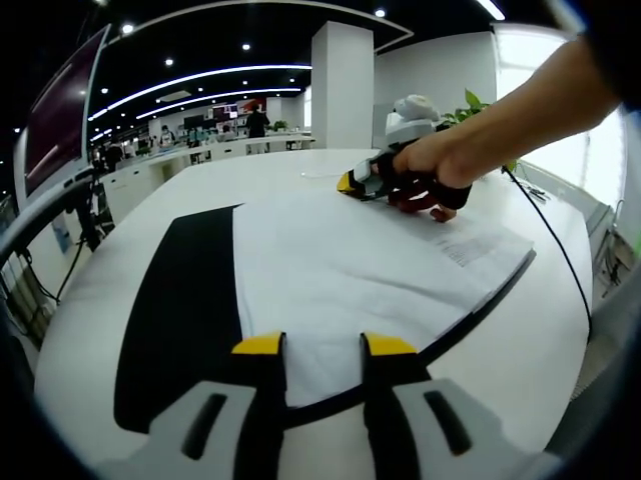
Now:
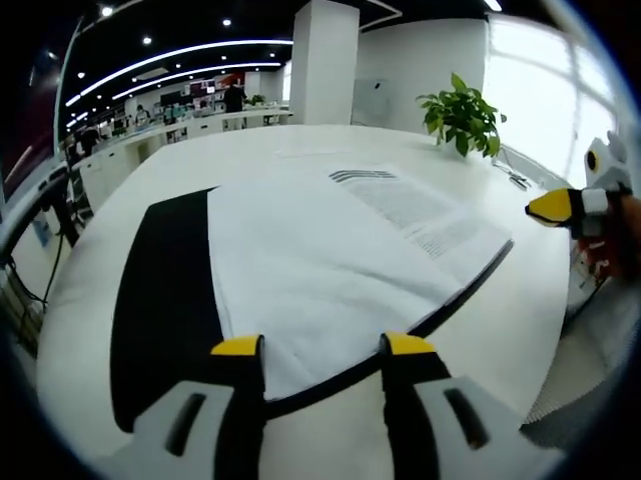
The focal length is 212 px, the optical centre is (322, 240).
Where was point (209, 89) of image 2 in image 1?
[232, 114]
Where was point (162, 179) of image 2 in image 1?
[187, 196]
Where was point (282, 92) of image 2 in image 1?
[304, 118]
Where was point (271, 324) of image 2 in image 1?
[294, 328]
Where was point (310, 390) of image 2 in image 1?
[331, 398]
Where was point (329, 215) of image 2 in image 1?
[353, 230]
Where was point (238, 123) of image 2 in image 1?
[261, 148]
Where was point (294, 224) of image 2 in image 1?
[319, 238]
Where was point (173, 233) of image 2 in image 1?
[198, 244]
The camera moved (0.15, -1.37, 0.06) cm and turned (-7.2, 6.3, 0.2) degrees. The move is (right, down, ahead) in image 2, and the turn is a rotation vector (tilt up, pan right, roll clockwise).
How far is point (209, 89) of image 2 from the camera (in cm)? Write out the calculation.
Same point in image 1: (232, 114)
Lens distortion: too large to triangulate
Depth ≈ 332.3 cm
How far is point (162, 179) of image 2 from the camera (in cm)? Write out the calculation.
Same point in image 1: (187, 196)
Lens distortion: too large to triangulate
Depth ≈ 34.6 cm
